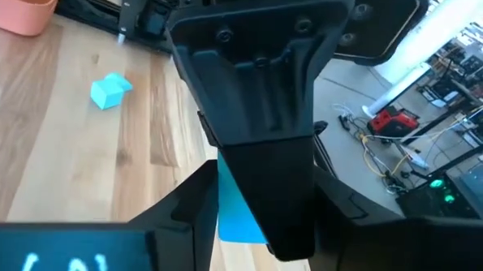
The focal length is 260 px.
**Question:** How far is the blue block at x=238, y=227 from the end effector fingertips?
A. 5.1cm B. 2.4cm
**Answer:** B

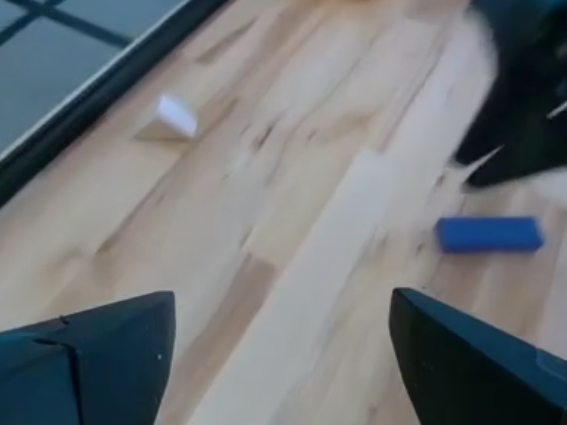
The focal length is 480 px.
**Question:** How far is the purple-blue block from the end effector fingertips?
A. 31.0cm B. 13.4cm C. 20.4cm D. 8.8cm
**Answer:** A

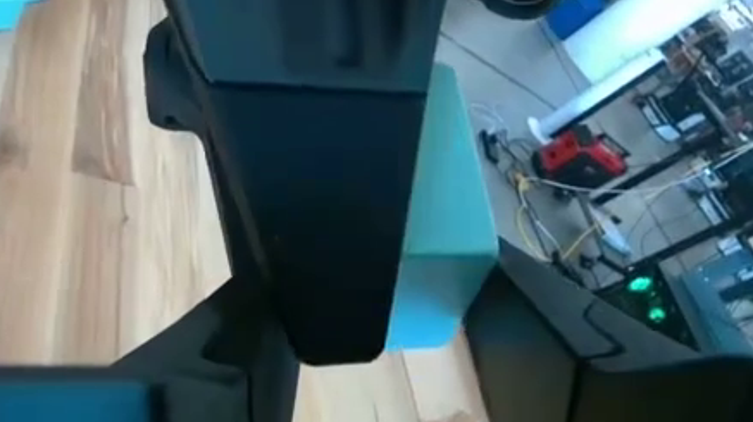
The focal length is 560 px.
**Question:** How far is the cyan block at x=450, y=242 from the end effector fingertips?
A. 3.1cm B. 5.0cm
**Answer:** A

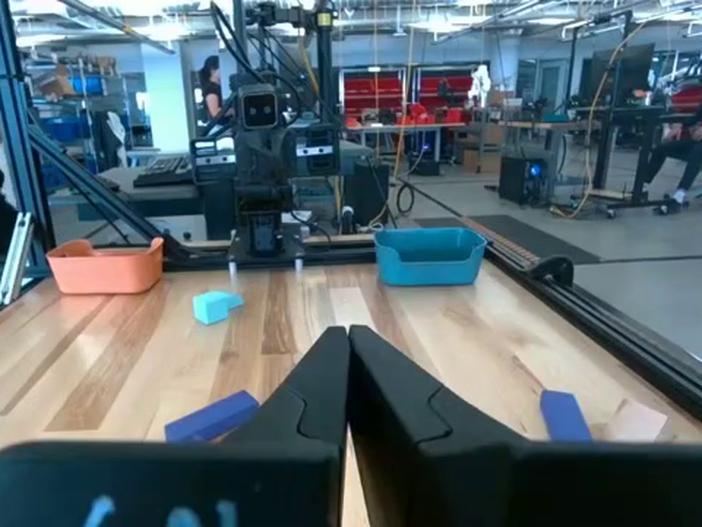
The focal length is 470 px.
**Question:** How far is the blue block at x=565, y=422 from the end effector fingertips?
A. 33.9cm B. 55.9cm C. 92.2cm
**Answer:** A

